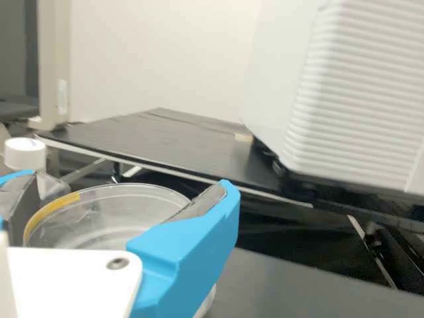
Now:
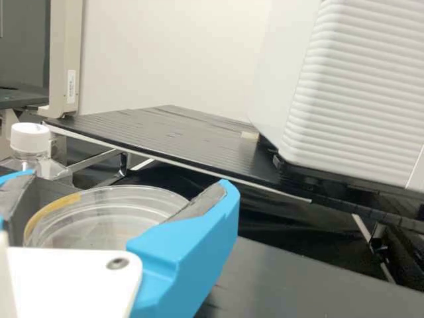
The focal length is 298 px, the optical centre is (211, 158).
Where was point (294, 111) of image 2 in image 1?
[296, 122]
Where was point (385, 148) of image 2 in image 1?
[383, 154]
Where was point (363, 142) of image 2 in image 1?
[362, 149]
